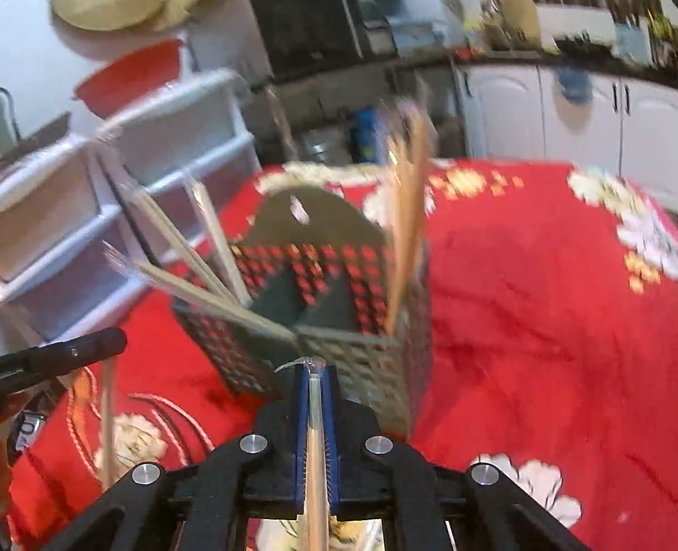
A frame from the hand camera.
(1) Depth to point (52,170), please.
Solution: 17.6 in.
(2) Estimate the distance from the camera to point (568,262).
Solution: 12.2 in.
(3) Depth to point (62,250), please.
Solution: 19.6 in.
(4) I need to know which of point (57,94) and point (299,546) is farther from the camera.
Solution: Point (57,94).
(5) How far from the camera would you say point (54,127) is?
Solution: 18.4 in.
(6) How far into the scene is point (569,433), counting from the camera?
Solution: 7.1 in.
(7) Report the point-to-point distance between point (57,94) and point (62,250).
Solution: 20.6 in.
(8) Can you estimate how far point (52,170) is from point (299,546)?
Solution: 26.9 in.
